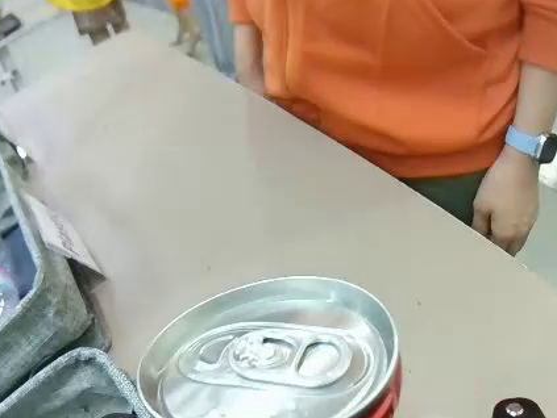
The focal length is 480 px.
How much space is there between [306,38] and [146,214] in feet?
0.92

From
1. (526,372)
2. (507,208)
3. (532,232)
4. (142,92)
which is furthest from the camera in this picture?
(532,232)

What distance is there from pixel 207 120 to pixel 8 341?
474 mm

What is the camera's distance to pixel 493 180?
1.687ft

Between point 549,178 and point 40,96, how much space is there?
183.0 cm

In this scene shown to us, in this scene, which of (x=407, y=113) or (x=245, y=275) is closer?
(x=245, y=275)

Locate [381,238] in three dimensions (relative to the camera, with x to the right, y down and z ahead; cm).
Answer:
(10.0, 2.8, 45.6)

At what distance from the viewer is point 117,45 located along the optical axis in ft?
3.93

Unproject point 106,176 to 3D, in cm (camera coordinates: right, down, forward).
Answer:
(-24.9, -5.0, 66.1)

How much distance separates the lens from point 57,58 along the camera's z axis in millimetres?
2170

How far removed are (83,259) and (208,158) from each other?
8.91 inches

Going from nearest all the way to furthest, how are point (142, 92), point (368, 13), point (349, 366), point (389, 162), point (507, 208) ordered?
point (349, 366)
point (368, 13)
point (507, 208)
point (389, 162)
point (142, 92)

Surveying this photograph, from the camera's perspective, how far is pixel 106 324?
0.44m

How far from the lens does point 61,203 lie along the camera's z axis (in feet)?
2.08

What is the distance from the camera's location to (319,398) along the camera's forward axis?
9.2 centimetres

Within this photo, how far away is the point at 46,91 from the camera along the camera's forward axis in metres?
1.06

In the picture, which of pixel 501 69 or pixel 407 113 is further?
pixel 407 113

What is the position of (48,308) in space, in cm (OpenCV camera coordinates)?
(-18.5, 7.5, 34.4)

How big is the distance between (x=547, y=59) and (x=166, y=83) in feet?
2.22

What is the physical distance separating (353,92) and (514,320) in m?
0.31

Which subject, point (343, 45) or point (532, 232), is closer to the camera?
point (343, 45)

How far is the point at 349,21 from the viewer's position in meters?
0.47

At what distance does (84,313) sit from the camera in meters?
0.40
